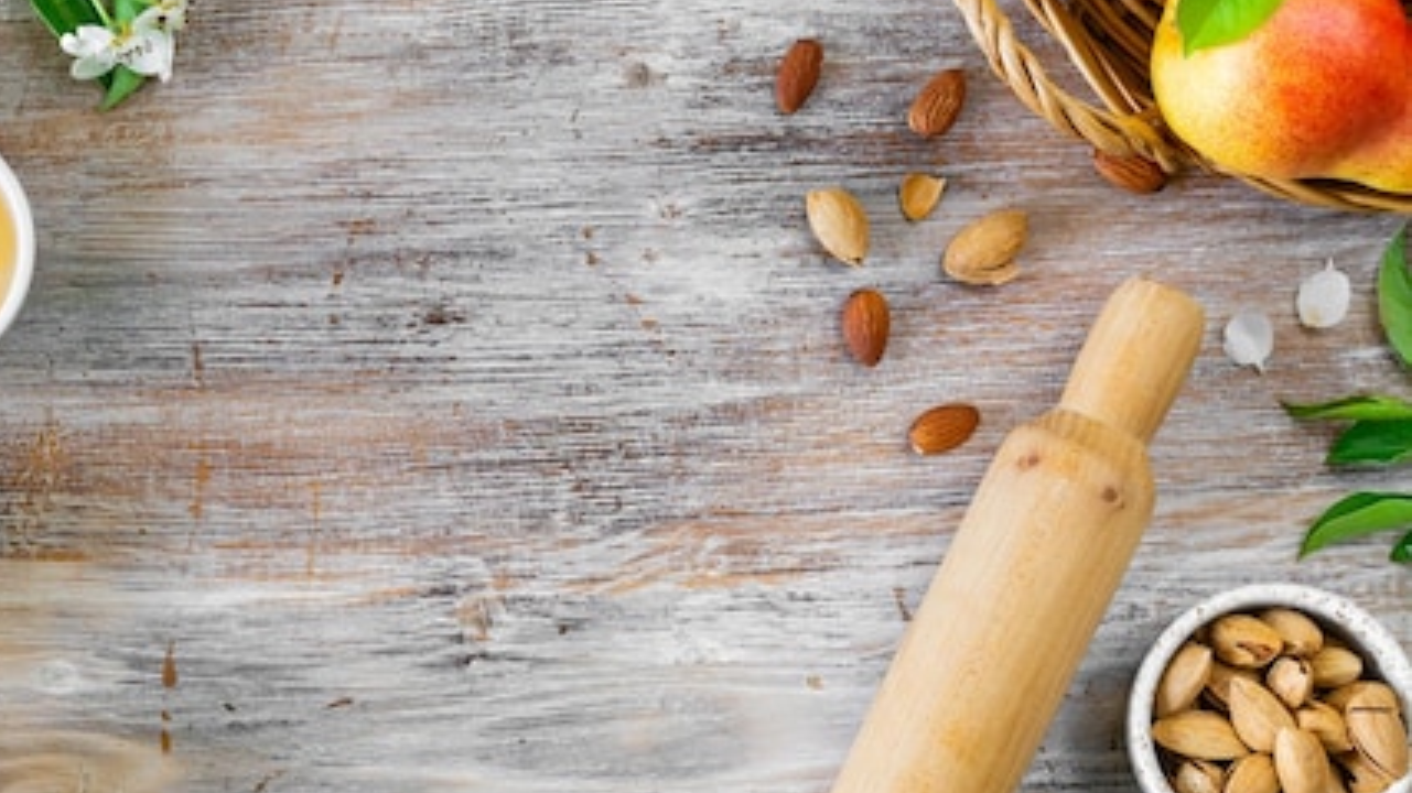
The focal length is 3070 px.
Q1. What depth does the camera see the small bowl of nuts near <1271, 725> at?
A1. 93.0 centimetres

